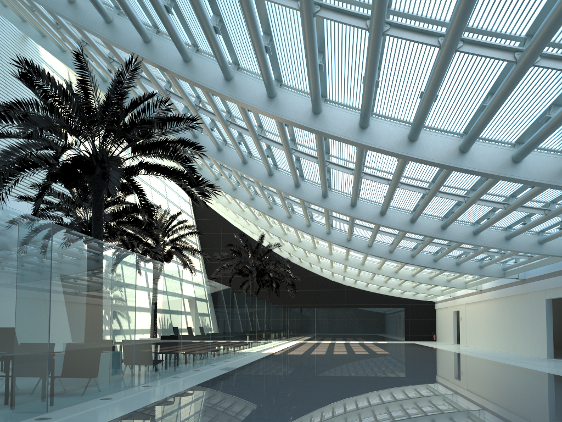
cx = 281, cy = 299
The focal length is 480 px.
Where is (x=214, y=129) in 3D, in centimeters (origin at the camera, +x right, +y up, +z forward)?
(-209, 537, 1511)

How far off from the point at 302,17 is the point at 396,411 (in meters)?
5.65

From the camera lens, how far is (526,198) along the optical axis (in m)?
10.6

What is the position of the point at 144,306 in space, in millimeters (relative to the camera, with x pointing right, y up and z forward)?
(-2831, -128, 9932)

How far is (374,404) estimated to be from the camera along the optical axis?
7709mm

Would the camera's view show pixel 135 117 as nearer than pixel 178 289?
Yes

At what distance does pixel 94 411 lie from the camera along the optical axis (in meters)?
6.83

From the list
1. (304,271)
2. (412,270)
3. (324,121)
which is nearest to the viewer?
(324,121)

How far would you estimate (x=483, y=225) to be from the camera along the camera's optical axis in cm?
1359

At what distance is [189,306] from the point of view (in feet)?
42.5

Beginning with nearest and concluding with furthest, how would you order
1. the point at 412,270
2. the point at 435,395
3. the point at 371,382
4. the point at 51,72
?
the point at 435,395 < the point at 371,382 < the point at 51,72 < the point at 412,270

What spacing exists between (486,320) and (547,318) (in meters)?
7.48

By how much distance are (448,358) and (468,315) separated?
11486 millimetres

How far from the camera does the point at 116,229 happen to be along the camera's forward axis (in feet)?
56.7

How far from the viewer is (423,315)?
38.9 meters

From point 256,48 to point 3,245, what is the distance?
4914 millimetres

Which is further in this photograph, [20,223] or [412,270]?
[412,270]

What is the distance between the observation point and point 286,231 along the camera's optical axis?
27.7 m

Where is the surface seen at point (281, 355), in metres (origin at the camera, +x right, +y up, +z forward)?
(0.03, -2.35, 20.24)

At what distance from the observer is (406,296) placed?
38601mm

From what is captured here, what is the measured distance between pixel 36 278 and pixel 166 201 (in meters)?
29.3

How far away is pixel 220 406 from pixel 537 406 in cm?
496

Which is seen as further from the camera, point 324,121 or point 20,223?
point 324,121
